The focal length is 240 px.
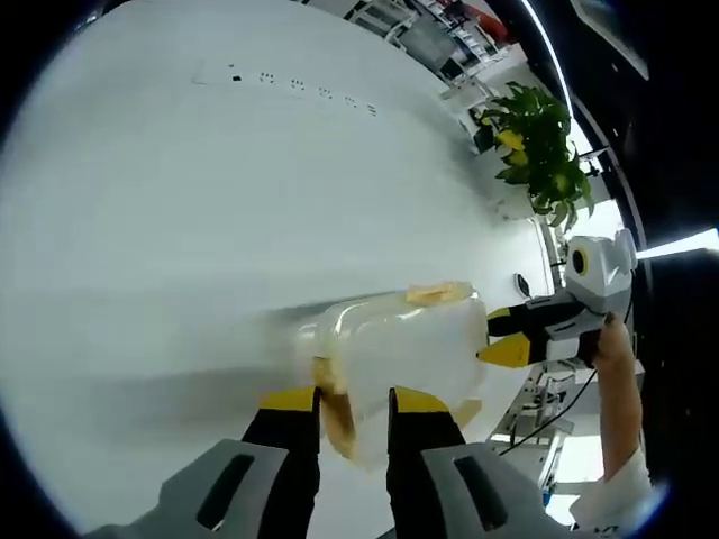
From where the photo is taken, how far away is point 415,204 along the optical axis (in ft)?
0.988

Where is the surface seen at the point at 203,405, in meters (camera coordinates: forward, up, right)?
(0.123, -0.089, -0.106)

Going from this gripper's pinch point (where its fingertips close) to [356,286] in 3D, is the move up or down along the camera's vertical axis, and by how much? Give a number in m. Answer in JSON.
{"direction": "up", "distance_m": 0.043}

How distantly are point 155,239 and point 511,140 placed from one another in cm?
60.7

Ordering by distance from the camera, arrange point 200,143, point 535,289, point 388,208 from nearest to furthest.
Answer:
point 200,143
point 388,208
point 535,289

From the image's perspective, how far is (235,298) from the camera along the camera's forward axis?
155 millimetres

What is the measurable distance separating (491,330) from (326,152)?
0.881 ft

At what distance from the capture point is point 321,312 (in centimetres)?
19.4

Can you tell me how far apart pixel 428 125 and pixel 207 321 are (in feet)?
1.678

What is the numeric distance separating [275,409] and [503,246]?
1.980 feet

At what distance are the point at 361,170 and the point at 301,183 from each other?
0.084 m

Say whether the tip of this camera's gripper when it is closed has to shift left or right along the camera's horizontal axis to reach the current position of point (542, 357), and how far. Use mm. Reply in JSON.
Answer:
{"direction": "right", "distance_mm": 161}

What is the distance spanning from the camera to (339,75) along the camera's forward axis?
27.9cm

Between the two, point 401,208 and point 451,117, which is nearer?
point 401,208

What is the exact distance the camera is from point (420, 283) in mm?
275

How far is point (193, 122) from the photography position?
0.146 meters

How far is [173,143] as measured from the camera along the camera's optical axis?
13.4cm

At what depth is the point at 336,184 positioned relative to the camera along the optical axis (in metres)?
0.229

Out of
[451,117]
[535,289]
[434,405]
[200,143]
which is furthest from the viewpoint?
[535,289]

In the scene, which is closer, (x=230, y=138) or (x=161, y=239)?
(x=161, y=239)

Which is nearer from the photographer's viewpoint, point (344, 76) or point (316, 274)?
point (316, 274)

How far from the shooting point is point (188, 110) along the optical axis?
0.465 ft

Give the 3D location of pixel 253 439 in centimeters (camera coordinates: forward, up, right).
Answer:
(6.1, -5.4, -3.5)

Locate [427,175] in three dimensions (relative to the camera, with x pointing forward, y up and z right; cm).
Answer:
(34.2, 16.4, 11.4)

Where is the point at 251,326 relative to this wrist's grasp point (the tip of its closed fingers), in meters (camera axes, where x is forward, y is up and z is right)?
(0.034, 0.016, -0.073)

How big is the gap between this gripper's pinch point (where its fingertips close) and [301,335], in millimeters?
68

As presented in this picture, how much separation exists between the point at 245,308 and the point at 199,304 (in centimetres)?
3.5
